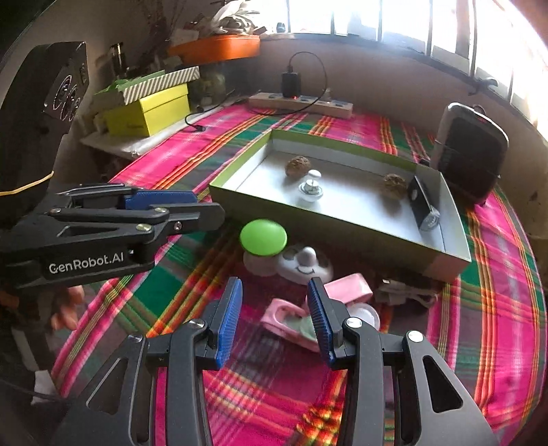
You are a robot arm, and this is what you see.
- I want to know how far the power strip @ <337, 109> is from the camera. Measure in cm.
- 39.7 cm
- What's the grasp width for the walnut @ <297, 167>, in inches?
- 1.2 in
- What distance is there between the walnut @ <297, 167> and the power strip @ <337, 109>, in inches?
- 11.4 in
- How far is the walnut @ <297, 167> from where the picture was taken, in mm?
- 223 mm
